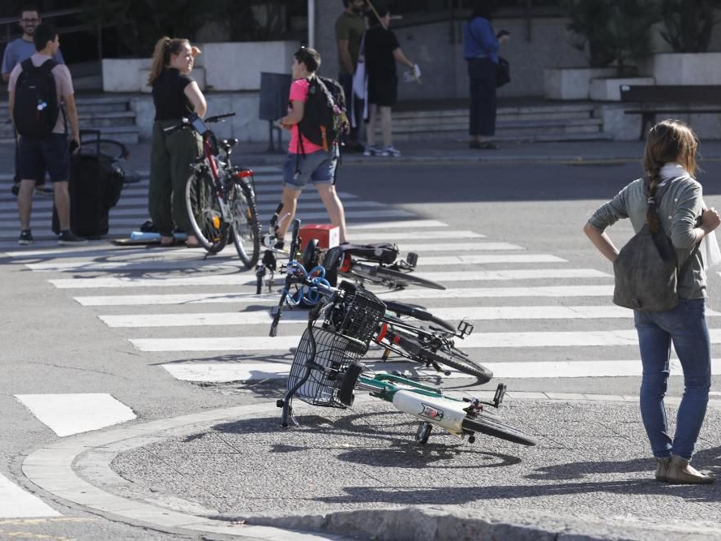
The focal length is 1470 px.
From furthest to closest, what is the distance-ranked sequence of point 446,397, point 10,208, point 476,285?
point 10,208 > point 476,285 > point 446,397

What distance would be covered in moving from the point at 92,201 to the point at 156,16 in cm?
1241

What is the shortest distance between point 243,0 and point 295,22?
3.34m

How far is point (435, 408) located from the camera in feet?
23.0

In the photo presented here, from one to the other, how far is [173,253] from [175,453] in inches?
271

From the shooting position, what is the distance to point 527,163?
2174cm

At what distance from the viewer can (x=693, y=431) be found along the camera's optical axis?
21.5 ft

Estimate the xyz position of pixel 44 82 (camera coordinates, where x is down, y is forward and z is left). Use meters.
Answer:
(-1.75, 13.67, 2.94)

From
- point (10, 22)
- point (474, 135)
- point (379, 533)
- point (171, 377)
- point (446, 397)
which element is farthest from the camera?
point (10, 22)

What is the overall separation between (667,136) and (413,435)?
205cm

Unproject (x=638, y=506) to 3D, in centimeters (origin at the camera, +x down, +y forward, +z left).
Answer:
(98, 613, -116)

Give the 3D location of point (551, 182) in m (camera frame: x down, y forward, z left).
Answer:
(-1.15, 19.40, -2.52)

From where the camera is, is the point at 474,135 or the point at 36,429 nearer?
the point at 36,429

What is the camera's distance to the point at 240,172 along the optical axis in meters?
12.9

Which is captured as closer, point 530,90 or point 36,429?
point 36,429

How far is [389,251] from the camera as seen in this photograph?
10.2 meters

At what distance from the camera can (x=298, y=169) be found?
13.1m

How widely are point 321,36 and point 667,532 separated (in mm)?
22513

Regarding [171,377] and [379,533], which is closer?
[379,533]

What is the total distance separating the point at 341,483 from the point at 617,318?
4742 mm

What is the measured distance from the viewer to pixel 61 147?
45.6ft

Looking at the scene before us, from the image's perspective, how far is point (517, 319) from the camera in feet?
35.4

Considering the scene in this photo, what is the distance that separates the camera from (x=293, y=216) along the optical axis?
14.1m
